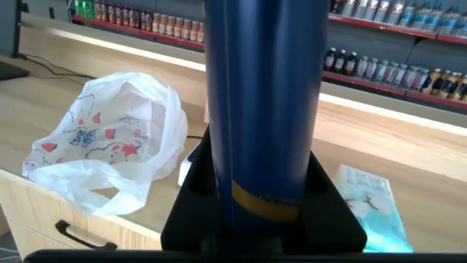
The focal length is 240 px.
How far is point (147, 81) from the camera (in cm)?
53.8
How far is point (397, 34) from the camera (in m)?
1.964
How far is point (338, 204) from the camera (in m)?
0.075
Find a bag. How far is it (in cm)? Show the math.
Pixel: (112, 147)
Edge pixels: (67, 199), (162, 84)
Span in the image = √((162 - 67)² + (199 - 84)²) = 149 px
Actual span ≈ 29.1 cm
Distance = focal length × actual span / span in the image = 240 × 29.1 / 149 = 46.9 cm
